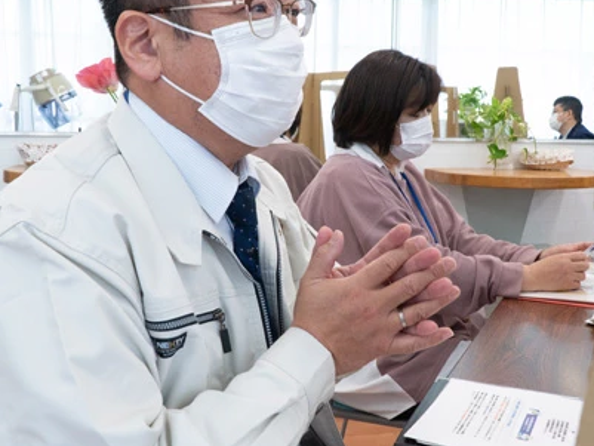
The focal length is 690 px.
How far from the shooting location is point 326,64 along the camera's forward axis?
4979mm

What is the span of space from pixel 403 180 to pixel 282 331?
1.26 m

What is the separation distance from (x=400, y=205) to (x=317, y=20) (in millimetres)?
3295

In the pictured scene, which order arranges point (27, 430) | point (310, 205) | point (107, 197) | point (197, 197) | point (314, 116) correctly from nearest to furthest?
point (27, 430) → point (107, 197) → point (197, 197) → point (310, 205) → point (314, 116)

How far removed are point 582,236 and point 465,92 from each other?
144 cm

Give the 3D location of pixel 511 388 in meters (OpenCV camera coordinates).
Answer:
(0.33, 0.26, 1.07)

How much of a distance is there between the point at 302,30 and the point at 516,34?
441cm

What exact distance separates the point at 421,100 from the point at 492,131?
9.87ft

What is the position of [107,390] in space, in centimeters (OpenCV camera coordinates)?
(-19, 17, 70)

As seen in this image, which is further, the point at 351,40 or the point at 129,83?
the point at 351,40

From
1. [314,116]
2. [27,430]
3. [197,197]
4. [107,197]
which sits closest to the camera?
[27,430]

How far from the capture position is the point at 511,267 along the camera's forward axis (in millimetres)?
1703

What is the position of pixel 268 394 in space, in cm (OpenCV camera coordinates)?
(-3, 19, 77)

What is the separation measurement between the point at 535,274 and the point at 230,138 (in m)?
0.97

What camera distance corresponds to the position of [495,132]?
4.85 metres

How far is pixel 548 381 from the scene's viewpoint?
3.59 ft

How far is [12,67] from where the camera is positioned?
471 centimetres

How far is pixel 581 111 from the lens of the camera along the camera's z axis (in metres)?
5.19

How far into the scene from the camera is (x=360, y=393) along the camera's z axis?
1668 mm

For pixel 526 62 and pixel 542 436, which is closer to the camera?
pixel 542 436

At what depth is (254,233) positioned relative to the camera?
1.02m

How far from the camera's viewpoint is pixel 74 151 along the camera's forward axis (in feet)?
2.90

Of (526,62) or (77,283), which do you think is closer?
(77,283)
